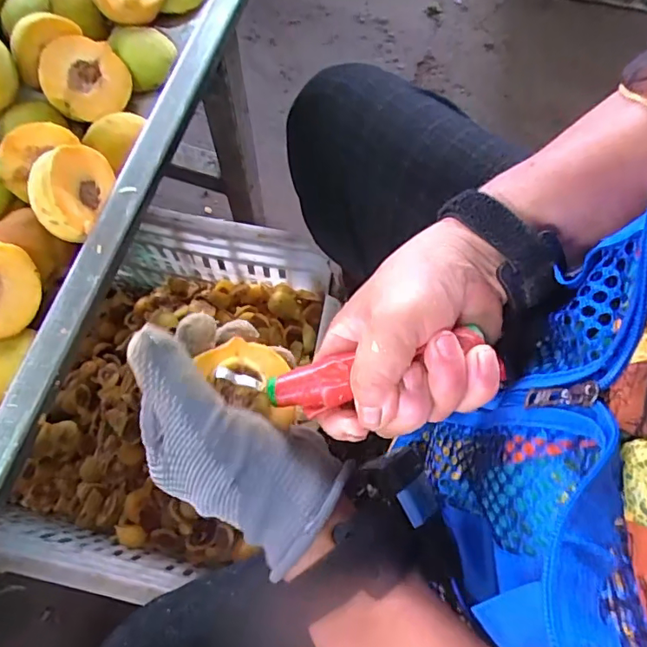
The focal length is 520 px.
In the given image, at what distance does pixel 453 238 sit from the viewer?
24.7 cm

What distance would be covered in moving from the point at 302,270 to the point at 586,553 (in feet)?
1.484

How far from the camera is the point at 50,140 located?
1.152 ft

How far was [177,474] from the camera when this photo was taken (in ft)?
0.804

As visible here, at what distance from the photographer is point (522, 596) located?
7.88 inches

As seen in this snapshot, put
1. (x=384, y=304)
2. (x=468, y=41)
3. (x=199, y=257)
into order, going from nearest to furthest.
(x=384, y=304)
(x=199, y=257)
(x=468, y=41)

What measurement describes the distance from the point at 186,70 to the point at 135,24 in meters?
0.087

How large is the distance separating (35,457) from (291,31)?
758mm

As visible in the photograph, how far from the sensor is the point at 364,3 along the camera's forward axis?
2.873 feet

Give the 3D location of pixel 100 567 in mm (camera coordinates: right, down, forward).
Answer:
(-185, 202, 430)

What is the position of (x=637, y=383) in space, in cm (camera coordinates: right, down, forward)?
(10.0, 1.9, 16.6)

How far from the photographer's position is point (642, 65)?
25.7cm

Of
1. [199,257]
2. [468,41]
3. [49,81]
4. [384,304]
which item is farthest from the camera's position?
[468,41]

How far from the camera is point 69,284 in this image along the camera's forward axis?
31.5 centimetres

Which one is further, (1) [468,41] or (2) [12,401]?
(1) [468,41]

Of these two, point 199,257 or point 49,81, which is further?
point 199,257

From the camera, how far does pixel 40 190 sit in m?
0.316

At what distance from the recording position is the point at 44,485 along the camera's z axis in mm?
643

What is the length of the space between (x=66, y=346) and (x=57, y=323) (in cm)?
1.5

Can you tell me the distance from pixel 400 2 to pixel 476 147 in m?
0.632

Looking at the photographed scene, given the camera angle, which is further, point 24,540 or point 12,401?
point 24,540

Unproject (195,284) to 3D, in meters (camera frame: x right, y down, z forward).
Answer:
(-0.155, -0.048, 0.627)

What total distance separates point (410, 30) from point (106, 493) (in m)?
0.845
